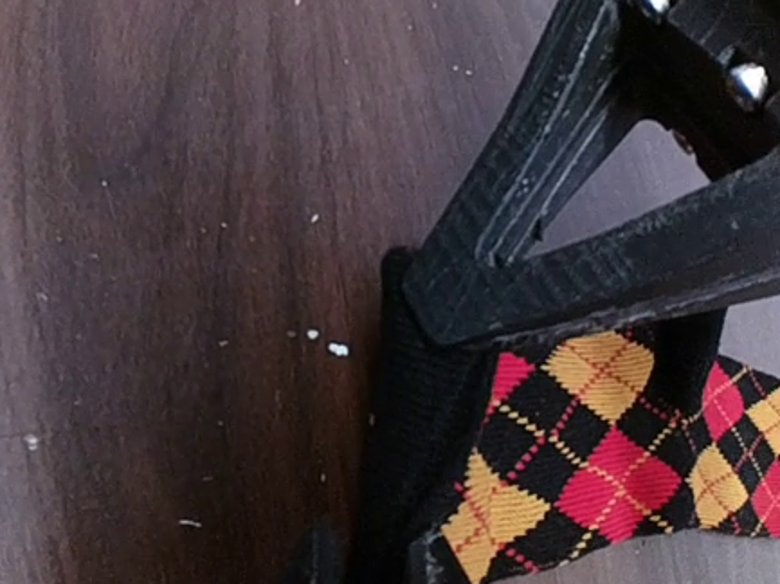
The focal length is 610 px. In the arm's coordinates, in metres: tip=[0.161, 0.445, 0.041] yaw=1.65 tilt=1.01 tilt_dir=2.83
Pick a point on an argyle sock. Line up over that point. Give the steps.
Argyle sock: pixel (541, 451)
Going straight down, the gripper lands at: (300, 542)
Gap right in the image ≈ 0.067 m
Gap up in the image ≈ 0.021 m
Image right, in the arm's axes = (cos(yaw), sin(yaw)) = (cos(1.65), sin(1.65)) = (-0.079, 0.997)
Image up, in the arm's axes = (-sin(yaw), cos(yaw)) = (-0.997, -0.079)
Move = gap right × image right + gap up × image up = 0.067 × (-0.079, 0.997) + 0.021 × (-0.997, -0.079) = (-0.026, 0.065) m
New position = tip + move = (0.161, 0.445) + (-0.026, 0.065) = (0.135, 0.510) m
Distance to move = √((-0.026)² + 0.065²) = 0.070 m
Lined up to begin with (within 0.02 m)? 0.070 ≥ 0.02, so no
